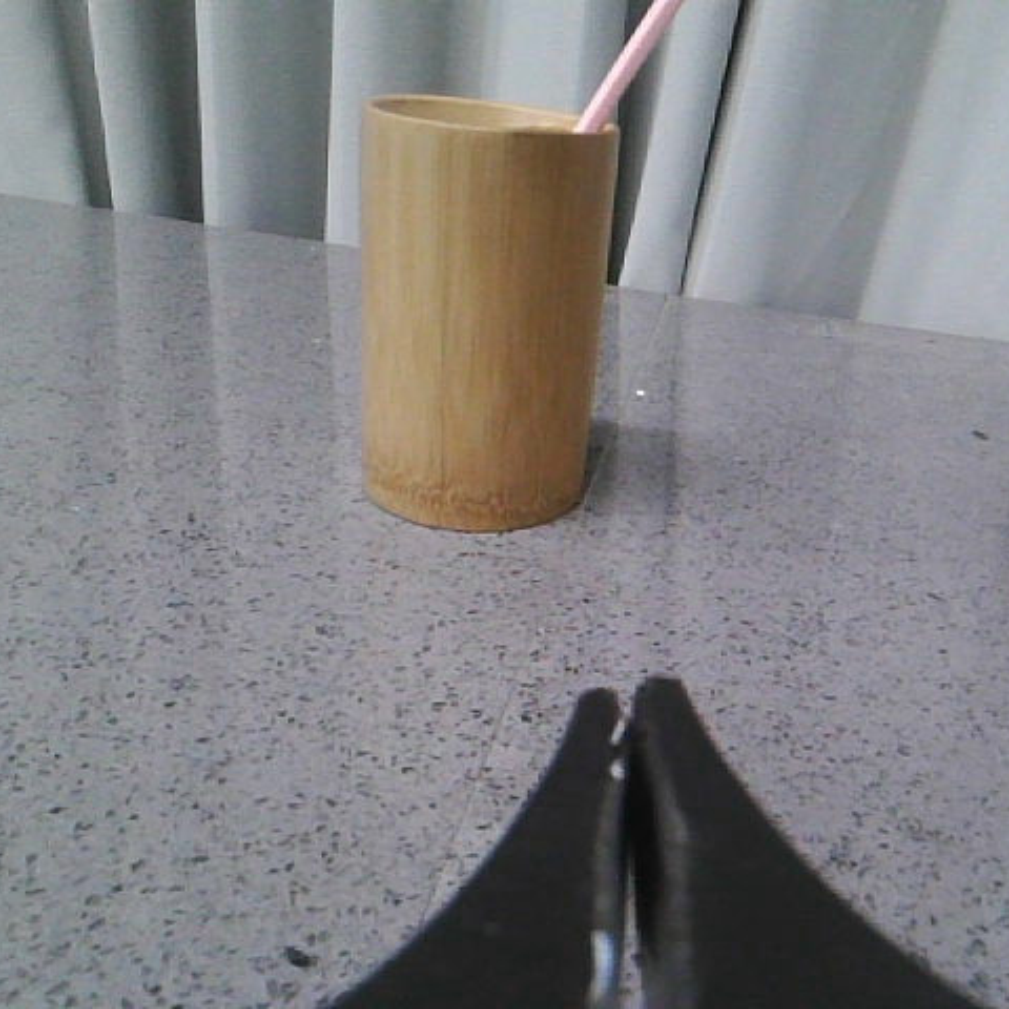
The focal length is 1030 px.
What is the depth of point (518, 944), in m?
0.068
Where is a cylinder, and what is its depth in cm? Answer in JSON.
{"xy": [484, 314], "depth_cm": 31.0}
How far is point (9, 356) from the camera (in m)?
0.442
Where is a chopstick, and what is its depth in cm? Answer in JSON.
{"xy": [631, 64], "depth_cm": 33.7}
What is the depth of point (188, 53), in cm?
69.3
